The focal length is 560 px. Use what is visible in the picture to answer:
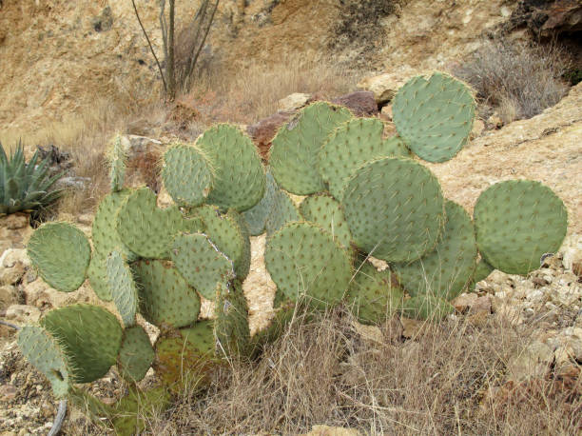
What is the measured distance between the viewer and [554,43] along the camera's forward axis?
6051mm

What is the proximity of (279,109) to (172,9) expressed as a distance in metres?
2.10

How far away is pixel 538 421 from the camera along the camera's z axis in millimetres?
1726

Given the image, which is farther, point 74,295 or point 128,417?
point 74,295

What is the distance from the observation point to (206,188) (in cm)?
227

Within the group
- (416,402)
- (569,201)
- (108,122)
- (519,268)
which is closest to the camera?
(416,402)

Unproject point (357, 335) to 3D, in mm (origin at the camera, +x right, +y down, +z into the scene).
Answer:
(273, 486, 2328)

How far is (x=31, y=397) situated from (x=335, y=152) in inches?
67.9

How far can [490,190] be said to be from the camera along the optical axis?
89.9 inches

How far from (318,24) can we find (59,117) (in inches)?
157

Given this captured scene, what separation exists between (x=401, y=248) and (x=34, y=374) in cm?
179

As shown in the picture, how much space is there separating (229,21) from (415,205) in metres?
7.05

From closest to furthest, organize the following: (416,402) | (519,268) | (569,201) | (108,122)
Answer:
(416,402)
(519,268)
(569,201)
(108,122)

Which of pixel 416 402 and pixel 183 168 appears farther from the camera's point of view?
pixel 183 168

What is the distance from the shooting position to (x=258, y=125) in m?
5.34

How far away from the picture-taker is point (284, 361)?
2.13 metres

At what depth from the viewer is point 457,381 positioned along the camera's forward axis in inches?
78.0

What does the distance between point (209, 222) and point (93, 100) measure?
6.70 m

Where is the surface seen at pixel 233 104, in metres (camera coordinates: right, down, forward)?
(-0.69, -1.36, 6.73)

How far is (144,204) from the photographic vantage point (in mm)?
2246

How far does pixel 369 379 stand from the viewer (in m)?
2.04

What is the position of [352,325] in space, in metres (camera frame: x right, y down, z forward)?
(0.25, 0.43, 2.26)
